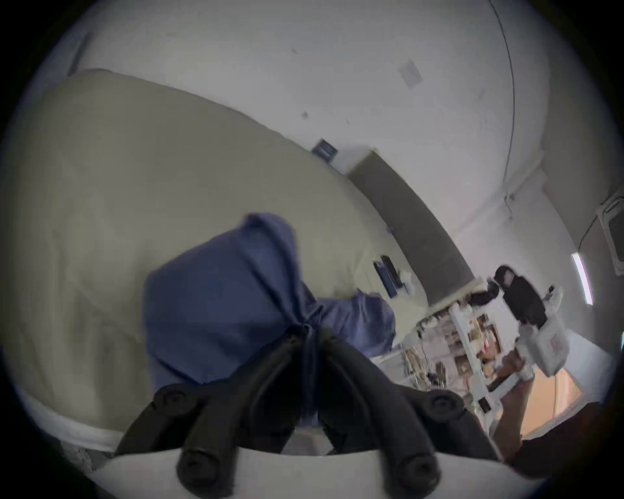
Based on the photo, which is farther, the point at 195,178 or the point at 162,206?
the point at 195,178

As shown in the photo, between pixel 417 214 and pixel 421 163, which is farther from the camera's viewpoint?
pixel 421 163

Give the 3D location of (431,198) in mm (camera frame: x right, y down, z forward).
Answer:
(1725, -746, 2244)

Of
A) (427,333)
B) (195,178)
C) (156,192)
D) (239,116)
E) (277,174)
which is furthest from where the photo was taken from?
(427,333)

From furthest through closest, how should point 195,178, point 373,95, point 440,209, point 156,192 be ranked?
1. point 440,209
2. point 373,95
3. point 195,178
4. point 156,192

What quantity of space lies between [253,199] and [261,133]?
56.6 centimetres

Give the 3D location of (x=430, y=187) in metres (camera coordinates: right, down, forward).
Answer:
(1.552, -0.818, 2.011)

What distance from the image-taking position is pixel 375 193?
3.803 ft

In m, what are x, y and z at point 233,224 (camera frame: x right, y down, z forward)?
(-0.140, -0.046, 0.307)

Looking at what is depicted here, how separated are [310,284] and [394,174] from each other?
3.576 ft

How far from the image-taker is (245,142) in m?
0.549

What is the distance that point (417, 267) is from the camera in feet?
2.922

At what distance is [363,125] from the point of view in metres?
1.118

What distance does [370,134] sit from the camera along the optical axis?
3.939ft

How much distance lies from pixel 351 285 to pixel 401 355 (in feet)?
4.456

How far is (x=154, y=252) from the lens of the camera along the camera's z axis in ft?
0.589

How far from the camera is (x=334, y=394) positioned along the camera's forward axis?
0.070 m

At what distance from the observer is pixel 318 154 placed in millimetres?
1242

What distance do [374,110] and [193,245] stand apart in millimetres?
1413

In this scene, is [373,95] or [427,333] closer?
[373,95]

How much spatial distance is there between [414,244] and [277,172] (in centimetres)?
80.3

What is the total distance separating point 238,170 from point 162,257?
0.311 meters

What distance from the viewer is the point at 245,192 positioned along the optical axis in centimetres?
38.4
